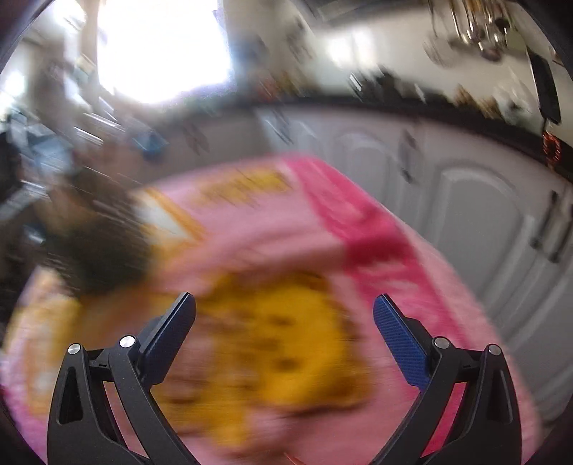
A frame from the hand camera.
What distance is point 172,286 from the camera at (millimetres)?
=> ~234 mm
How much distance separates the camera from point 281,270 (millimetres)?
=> ~231 mm
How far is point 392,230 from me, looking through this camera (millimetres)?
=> ~259 mm
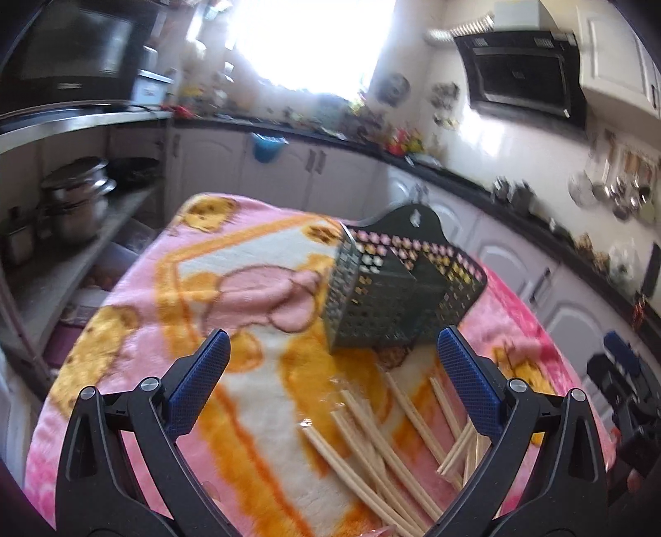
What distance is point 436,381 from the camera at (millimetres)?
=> ~254 mm
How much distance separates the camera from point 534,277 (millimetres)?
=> ~642 mm
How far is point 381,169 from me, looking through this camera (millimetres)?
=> ~1496 mm
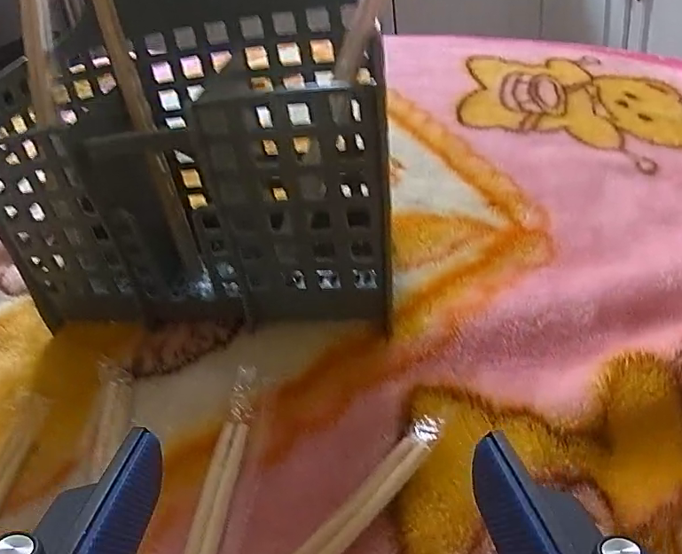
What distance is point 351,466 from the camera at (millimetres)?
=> ~178 mm
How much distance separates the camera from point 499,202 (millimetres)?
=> ~285 mm
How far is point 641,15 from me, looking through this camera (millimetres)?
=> ~848 mm
